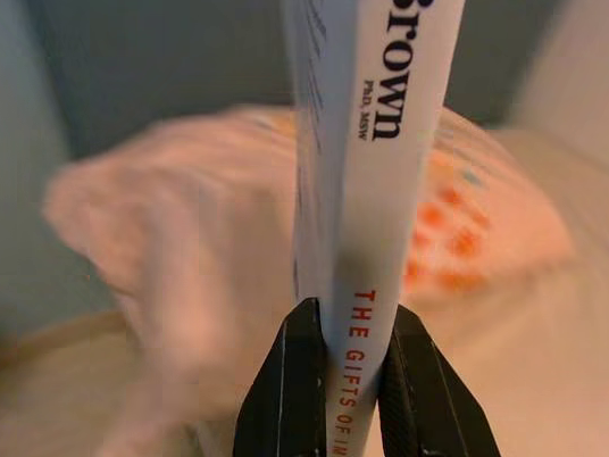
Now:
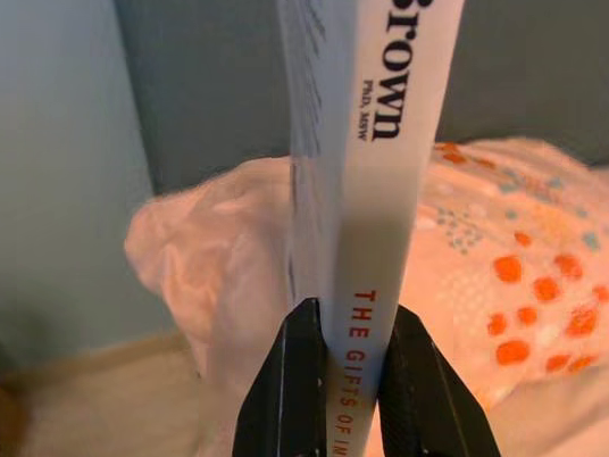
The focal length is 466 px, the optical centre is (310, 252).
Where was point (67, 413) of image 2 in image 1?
[2, 405]
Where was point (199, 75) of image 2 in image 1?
[109, 41]
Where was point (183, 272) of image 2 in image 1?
[109, 231]
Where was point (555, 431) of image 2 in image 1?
[453, 341]
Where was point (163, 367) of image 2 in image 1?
[100, 350]
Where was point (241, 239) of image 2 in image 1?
[161, 192]
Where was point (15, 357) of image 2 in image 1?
out of view
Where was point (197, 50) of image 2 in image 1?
[104, 16]
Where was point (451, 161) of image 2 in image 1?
hidden
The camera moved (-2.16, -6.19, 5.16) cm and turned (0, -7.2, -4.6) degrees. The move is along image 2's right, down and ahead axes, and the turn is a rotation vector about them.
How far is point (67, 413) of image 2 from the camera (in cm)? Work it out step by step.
Match in image 1: (2, 405)
Lens distortion: small
Corrected for the turn = (2, 405) rotated by (0, 7.2, 4.6) degrees = (70, 373)
Parallax in y = 373 - 413 = -40 px
Pixels from centre = 373 - 252 = 121 px
Depth = (focal length * move down - pixels from centre * move ahead) / parallax = (466 * (-6.19) - 121 * 5.16) / (-40) = (-2884.54 - 624.36) / (-40) = -3508.9 / (-40) = 87.7 cm
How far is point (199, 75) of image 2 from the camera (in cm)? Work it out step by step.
Match in image 1: (109, 41)
Lens distortion: small
Corrected for the turn = (109, 41) rotated by (0, 7.2, 4.6) degrees = (192, 37)
Parallax in y = 37 - 75 = -38 px
Pixels from centre = 37 - 252 = -215 px
Depth = (focal length * move down - pixels from centre * move ahead) / parallax = (466 * (-6.19) - (-215) * 5.16) / (-38) = (-2884.54 - (-1109.4)) / (-38) = -1775.14 / (-38) = 46.7 cm
